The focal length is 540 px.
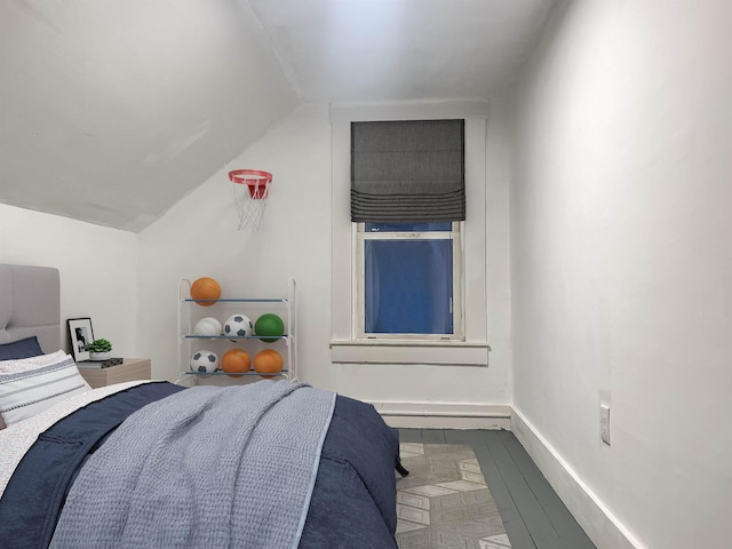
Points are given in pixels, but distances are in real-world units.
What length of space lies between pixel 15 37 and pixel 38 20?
0.36 ft

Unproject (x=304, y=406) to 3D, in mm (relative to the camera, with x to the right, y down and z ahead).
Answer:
(-234, 506, 2057)

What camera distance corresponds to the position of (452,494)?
267 cm

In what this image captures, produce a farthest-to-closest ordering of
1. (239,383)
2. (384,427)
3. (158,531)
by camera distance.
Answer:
(239,383)
(384,427)
(158,531)

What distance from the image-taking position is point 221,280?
420cm

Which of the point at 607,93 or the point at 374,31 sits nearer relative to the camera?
the point at 607,93

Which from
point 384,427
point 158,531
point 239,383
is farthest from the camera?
point 239,383

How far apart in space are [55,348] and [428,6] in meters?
2.74

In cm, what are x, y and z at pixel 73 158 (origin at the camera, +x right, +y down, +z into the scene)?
(-156, -62, 286)

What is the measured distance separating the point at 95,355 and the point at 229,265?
124 centimetres

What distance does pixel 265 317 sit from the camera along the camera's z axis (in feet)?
12.6

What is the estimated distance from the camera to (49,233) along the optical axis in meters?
3.17

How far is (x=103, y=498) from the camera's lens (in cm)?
145

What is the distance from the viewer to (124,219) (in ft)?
12.7

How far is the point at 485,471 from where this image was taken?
303 cm

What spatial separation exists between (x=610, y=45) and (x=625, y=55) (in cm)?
17

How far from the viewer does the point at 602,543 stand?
2.10m

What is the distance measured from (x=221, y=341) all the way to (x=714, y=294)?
3.48m

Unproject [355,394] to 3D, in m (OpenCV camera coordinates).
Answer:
(-0.08, 0.91, 4.10)

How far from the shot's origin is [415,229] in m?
4.21

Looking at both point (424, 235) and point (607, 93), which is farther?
point (424, 235)

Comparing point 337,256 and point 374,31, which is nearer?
point 374,31

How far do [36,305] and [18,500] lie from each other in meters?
1.65
